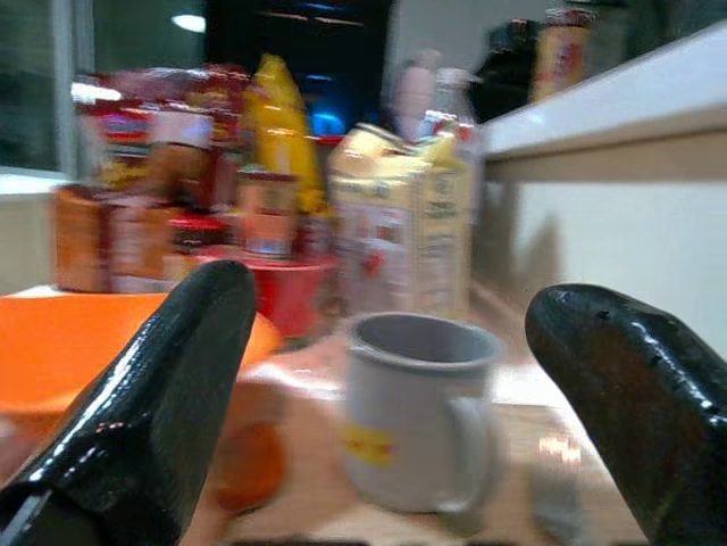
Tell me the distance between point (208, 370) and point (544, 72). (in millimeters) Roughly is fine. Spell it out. five hundred seventy-five millimetres
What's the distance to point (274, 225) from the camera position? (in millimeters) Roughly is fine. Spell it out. four hundred forty-four millimetres
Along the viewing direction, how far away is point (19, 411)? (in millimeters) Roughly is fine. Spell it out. two hundred one millimetres
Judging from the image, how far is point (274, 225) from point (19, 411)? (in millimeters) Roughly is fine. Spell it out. two hundred seventy-two millimetres
